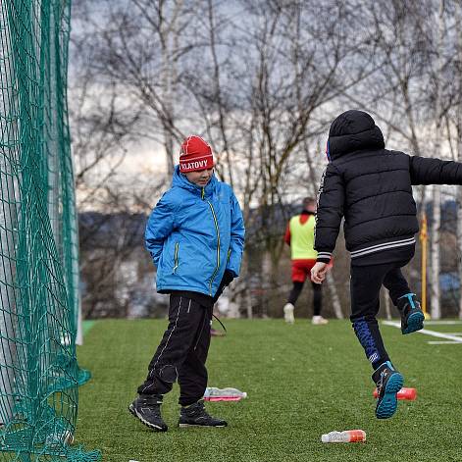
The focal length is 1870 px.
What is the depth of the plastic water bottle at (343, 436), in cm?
943.7
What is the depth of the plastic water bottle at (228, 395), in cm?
1255.9
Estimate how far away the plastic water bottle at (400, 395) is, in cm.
1243.0
